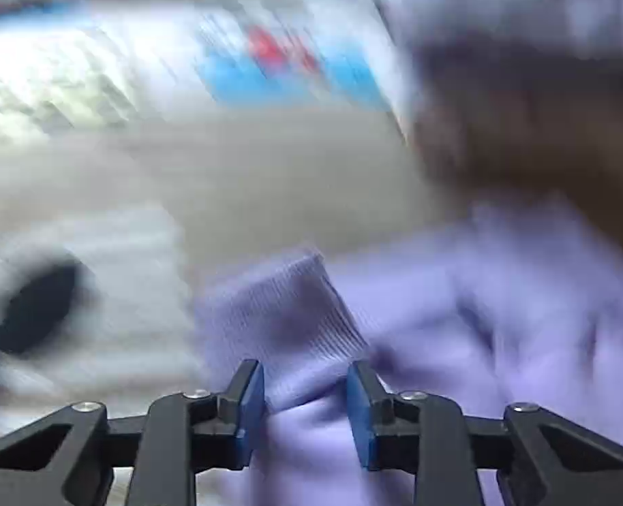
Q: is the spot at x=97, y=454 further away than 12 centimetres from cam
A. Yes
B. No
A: B
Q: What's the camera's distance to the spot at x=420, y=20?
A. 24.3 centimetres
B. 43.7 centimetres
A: A
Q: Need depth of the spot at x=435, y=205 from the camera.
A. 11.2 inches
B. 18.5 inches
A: A
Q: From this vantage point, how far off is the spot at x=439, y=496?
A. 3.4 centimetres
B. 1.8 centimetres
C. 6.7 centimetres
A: C
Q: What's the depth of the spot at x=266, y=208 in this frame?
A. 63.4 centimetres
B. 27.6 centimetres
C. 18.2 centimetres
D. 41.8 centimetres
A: B
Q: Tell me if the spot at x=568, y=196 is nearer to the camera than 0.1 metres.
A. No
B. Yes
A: A
